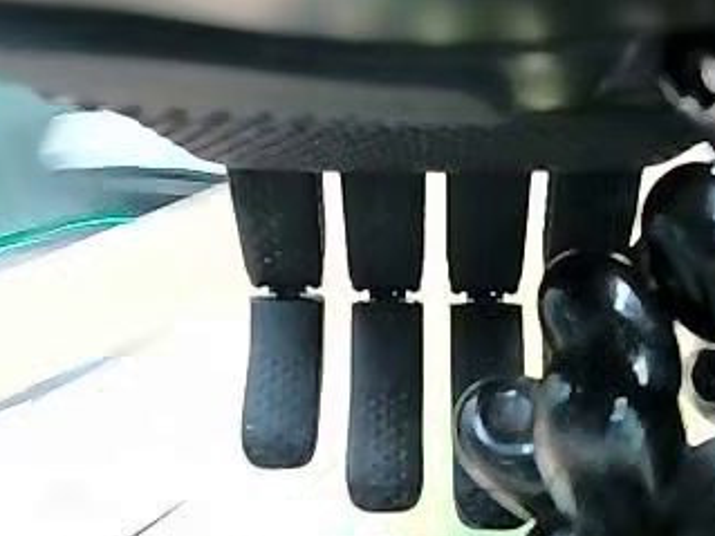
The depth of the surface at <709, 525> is 7.5 cm.
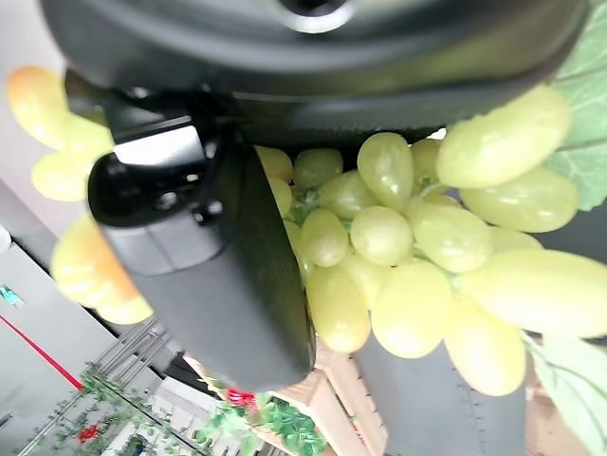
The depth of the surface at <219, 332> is 7.4 cm.
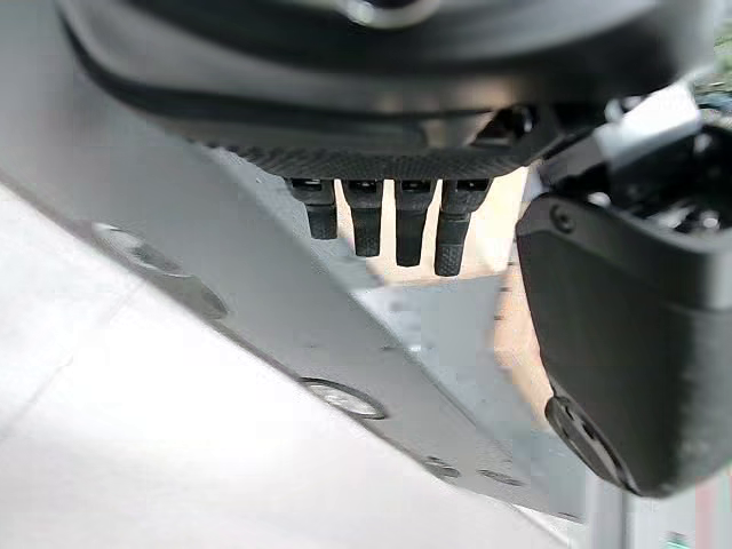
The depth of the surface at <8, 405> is 42.0 cm.
